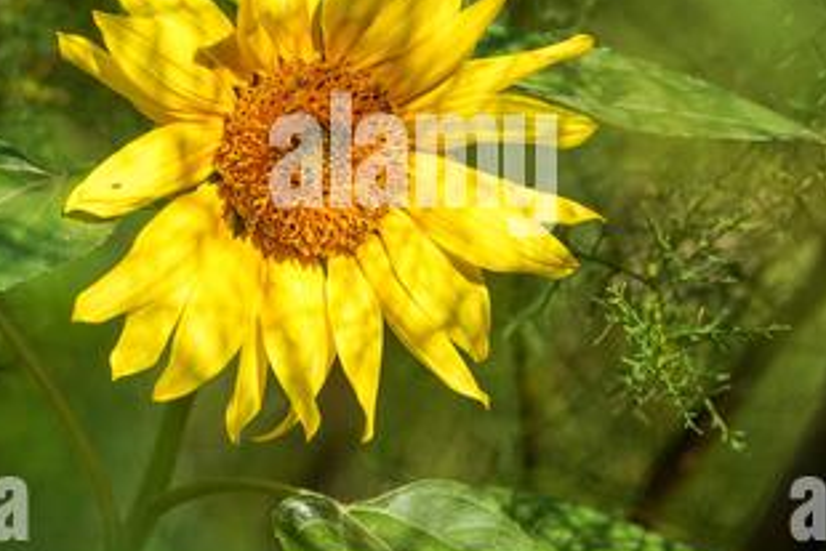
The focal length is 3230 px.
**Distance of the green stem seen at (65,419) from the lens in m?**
Approx. 0.683 metres

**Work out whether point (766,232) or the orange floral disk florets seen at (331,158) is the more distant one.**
Point (766,232)

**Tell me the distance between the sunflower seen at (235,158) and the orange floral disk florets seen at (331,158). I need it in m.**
Approx. 0.022 metres

